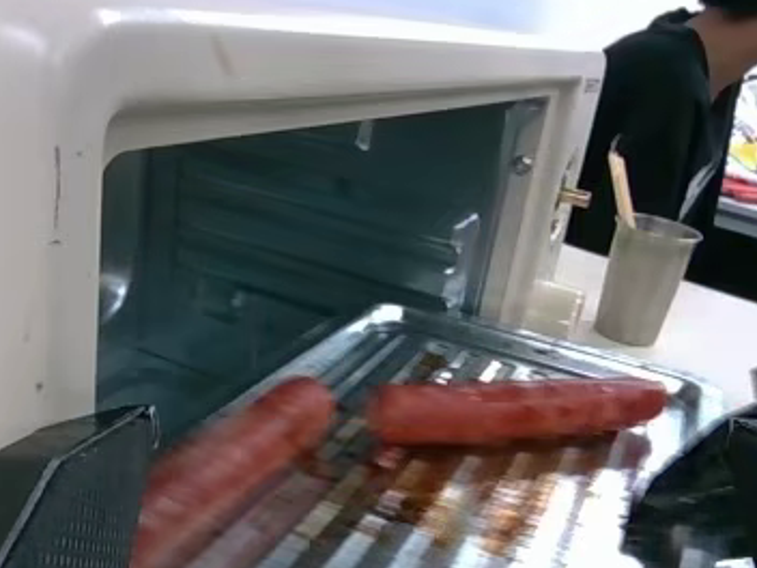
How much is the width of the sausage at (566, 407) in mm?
~22 millimetres

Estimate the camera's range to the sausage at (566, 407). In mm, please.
~306 millimetres

